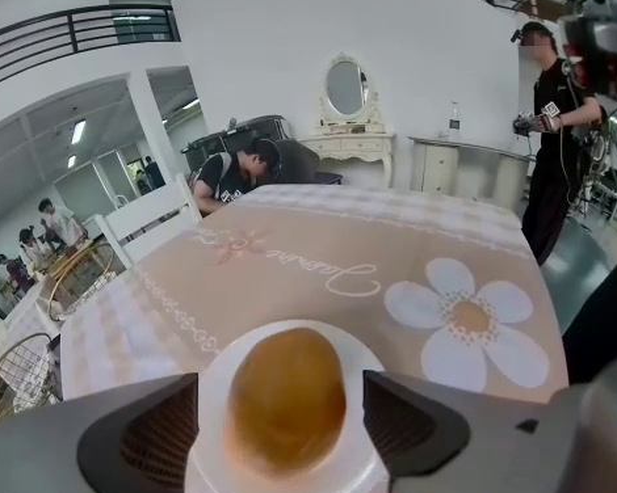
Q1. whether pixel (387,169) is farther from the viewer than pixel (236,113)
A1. No

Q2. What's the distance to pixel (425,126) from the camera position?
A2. Close to 1.71 meters.

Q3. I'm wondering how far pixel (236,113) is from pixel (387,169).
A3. Just about 2.17 meters.

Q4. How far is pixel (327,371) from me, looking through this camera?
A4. 0.08 meters or so.

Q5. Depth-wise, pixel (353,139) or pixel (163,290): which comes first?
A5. Pixel (163,290), by the look of it.

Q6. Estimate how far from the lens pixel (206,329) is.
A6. 0.18 meters.

